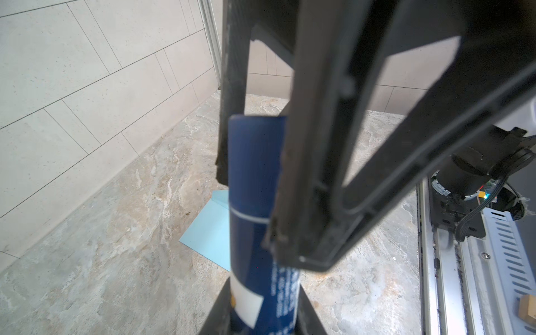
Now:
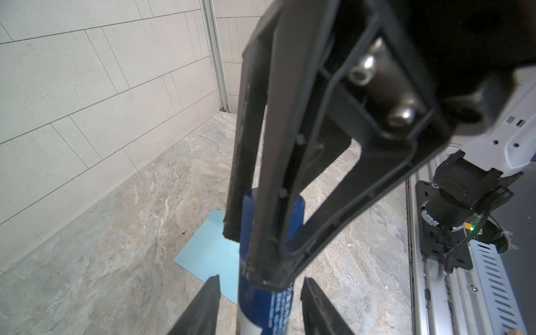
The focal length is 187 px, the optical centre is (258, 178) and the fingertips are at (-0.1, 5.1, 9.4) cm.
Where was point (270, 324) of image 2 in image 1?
[273, 290]
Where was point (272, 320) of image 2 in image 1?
[276, 284]
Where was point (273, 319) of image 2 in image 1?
[277, 283]
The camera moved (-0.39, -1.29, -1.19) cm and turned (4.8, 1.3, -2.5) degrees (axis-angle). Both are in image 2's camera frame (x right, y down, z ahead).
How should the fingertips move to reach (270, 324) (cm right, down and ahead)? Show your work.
In image 1: (273, 290)
Lens distortion: small, but non-square pixels can throw off triangulation
Estimated depth ≈ 8.5 cm
Right of the camera ≈ 0.5 cm
Down from the camera ≈ 6.2 cm
Offset = (right, down, depth) - fingertips = (0.5, 6.2, 8.5) - (-0.1, 5.1, 9.4) = (0.6, 1.1, -0.9) cm
Between the fingers? yes
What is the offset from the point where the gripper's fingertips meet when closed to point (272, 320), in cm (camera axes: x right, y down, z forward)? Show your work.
In image 1: (276, 284)
Lens distortion: small, but non-square pixels can throw off triangulation
Estimated depth ≈ 8.4 cm
Right of the camera ≈ 0.6 cm
Down from the camera ≈ 6.0 cm
Offset = (right, down, depth) - fingertips = (0.6, 6.0, 8.4) - (-0.1, 5.1, 9.4) = (0.7, 0.9, -1.0) cm
Between the fingers? yes
